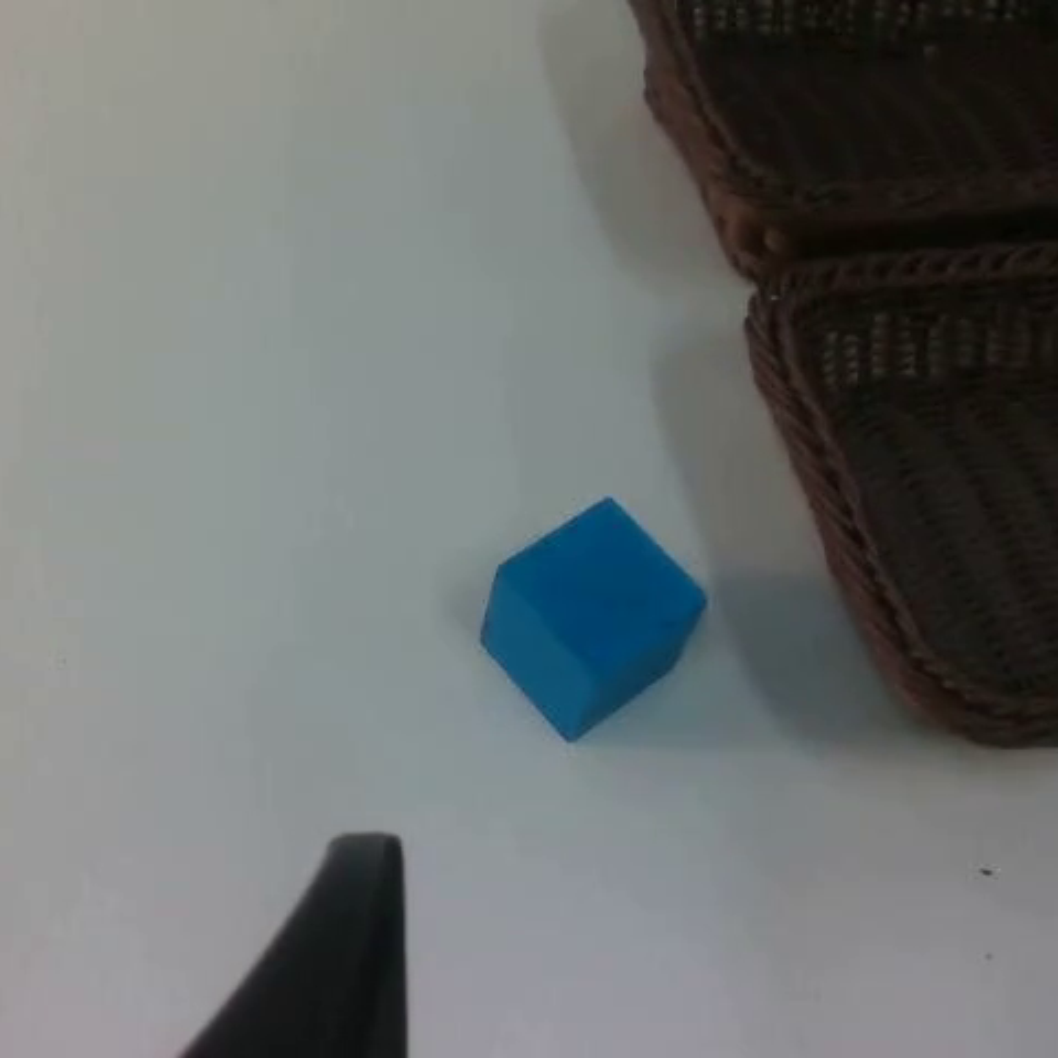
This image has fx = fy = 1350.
The true width of the blue cube @ (591,616) is 6.7 cm.
The blue cube @ (591,616) sits 41.6 cm from the camera.
